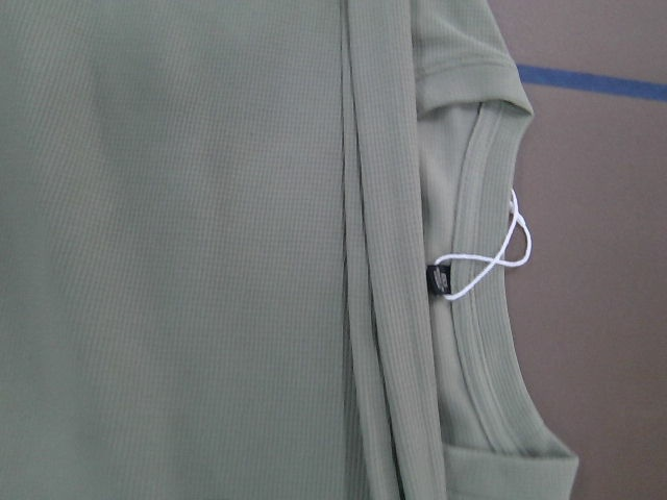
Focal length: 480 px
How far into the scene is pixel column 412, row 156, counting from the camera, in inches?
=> That's 8.8 inches.
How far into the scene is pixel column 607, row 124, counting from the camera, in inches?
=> That's 9.6 inches.
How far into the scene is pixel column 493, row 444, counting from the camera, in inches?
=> That's 8.2 inches.
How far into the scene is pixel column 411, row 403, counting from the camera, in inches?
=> That's 8.1 inches.
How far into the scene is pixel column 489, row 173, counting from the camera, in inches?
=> That's 9.1 inches.
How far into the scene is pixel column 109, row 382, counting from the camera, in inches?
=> That's 7.8 inches.
